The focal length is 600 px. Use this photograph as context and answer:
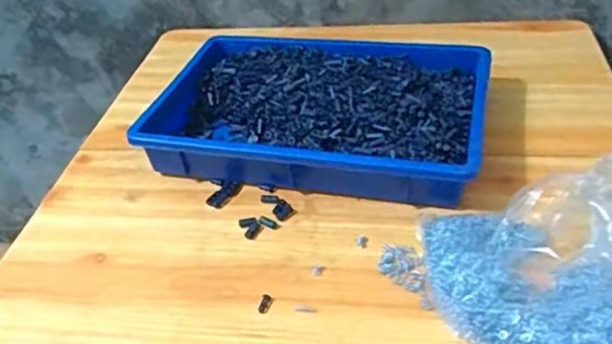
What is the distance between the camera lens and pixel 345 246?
56.7 centimetres

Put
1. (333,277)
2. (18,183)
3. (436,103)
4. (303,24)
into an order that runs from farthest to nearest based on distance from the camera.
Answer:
(18,183) → (303,24) → (436,103) → (333,277)

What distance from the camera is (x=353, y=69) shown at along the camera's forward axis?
0.71 metres

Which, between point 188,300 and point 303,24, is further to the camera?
point 303,24

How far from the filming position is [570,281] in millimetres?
494

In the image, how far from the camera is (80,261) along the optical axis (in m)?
0.58

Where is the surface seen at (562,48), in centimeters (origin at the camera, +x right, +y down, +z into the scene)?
(34.8, -16.7, 81.1)

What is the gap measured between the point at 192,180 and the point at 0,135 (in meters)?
0.71

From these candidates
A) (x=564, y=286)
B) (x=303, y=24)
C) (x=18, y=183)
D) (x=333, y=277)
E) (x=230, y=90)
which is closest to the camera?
(x=564, y=286)

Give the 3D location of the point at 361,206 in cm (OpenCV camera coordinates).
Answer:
(5.6, 3.5, 60.3)

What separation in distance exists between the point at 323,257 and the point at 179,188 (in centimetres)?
19.3

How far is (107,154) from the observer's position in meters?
0.71

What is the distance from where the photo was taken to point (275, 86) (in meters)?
0.73

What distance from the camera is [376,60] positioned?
2.357 feet

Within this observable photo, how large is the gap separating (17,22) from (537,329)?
3.103ft

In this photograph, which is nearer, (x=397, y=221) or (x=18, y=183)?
(x=397, y=221)

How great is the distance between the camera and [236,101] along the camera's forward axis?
2.426ft

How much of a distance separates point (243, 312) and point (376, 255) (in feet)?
0.43

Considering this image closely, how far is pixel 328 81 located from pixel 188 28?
34.0 cm

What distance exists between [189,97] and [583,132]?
45.8 cm

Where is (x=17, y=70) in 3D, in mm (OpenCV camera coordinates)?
(-519, -183, 1079)

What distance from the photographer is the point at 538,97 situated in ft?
2.40

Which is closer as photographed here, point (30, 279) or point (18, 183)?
point (30, 279)
